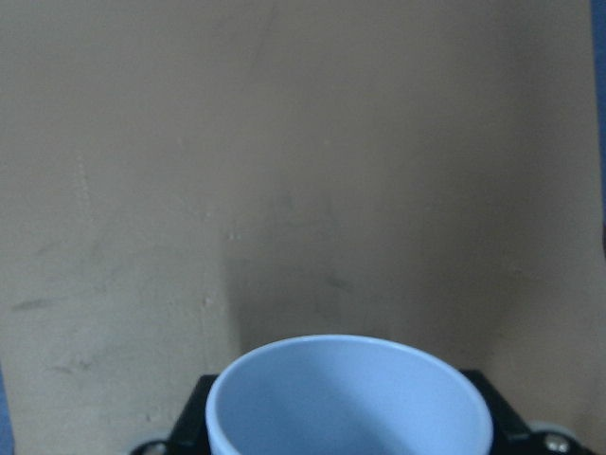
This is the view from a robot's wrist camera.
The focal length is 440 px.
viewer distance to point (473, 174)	16.2 cm.
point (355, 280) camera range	16.3 cm.
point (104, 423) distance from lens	16.3 cm.
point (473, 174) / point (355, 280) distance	5.9 cm.
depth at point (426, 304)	16.6 cm.
